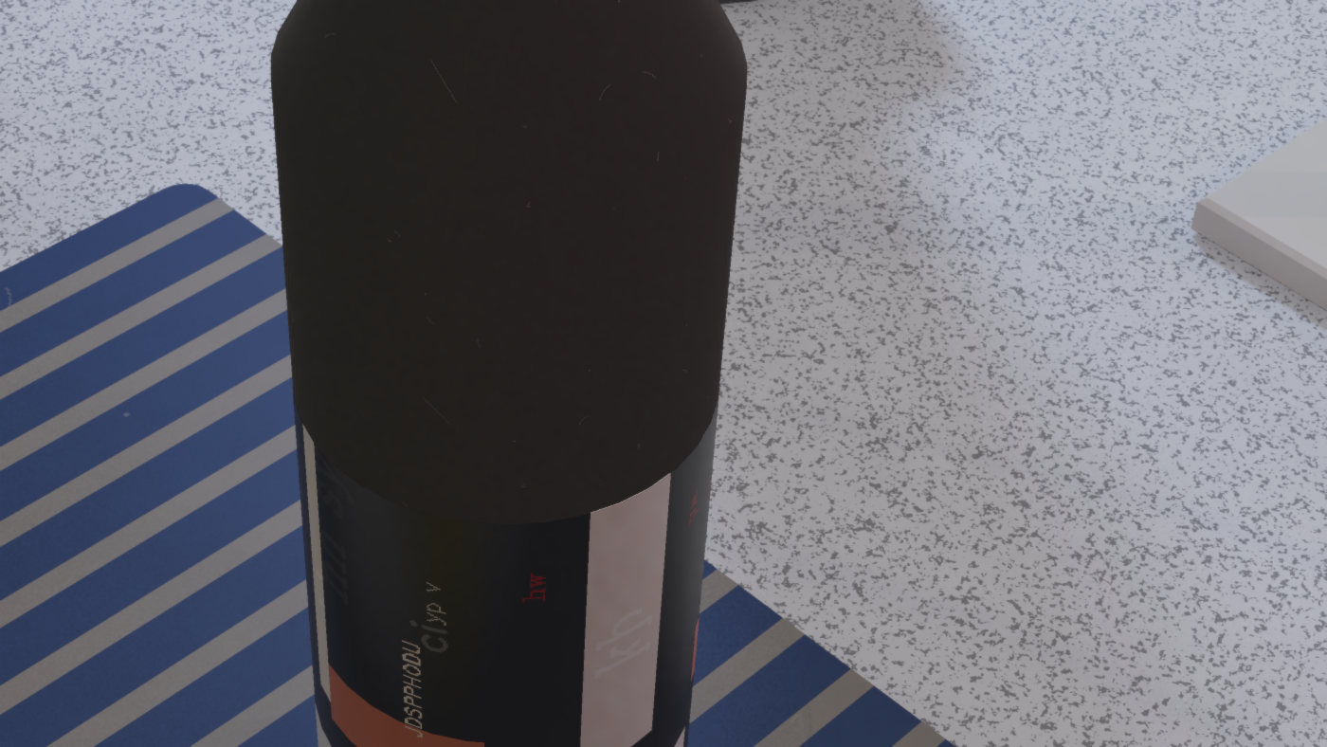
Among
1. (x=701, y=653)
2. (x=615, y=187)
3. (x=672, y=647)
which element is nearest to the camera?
(x=615, y=187)

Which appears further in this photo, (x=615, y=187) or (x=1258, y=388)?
(x=1258, y=388)

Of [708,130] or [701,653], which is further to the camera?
[701,653]

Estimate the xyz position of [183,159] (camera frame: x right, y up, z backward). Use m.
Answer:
(-0.159, 0.071, -0.794)

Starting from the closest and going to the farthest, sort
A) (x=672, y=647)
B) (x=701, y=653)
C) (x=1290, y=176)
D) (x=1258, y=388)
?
(x=672, y=647)
(x=701, y=653)
(x=1258, y=388)
(x=1290, y=176)

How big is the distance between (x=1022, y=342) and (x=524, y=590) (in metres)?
0.31

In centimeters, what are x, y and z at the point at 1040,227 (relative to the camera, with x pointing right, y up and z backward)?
(12.4, 4.8, -79.1)

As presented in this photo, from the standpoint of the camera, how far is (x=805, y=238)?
781mm

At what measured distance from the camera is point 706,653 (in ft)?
2.12

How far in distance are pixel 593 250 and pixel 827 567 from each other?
0.881 feet

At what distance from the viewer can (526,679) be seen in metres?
0.50

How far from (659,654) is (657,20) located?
15.6 cm

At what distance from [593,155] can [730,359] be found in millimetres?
326

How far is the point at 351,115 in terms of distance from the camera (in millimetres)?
416

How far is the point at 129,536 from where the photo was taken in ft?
2.19

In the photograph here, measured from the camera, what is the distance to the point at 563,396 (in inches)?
17.49

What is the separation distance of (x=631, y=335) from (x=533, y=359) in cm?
1.9

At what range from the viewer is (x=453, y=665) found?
0.49 meters

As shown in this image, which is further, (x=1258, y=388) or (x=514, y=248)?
(x=1258, y=388)

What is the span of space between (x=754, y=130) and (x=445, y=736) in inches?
14.15

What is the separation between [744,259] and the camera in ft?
2.53

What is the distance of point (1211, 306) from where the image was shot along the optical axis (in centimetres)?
76.6

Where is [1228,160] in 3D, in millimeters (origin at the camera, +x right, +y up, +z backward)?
(194, 73, -823)
